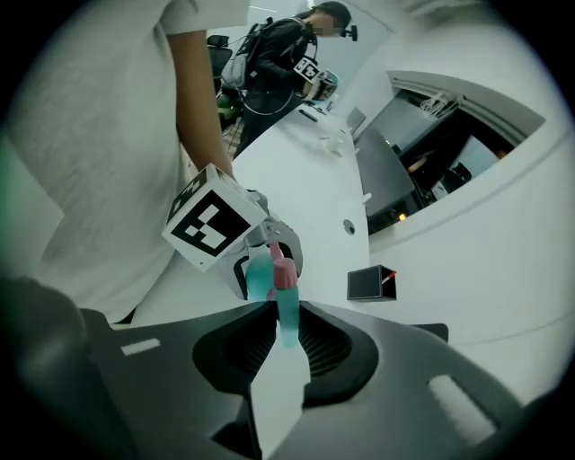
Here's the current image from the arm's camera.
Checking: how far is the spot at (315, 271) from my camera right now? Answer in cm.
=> about 35.6 cm
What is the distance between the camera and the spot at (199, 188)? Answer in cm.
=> about 9.2 cm
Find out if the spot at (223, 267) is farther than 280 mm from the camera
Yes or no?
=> no
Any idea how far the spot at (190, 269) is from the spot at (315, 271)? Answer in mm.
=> about 301 mm
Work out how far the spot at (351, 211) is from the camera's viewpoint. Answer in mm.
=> about 538 mm
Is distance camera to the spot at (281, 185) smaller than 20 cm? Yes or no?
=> no
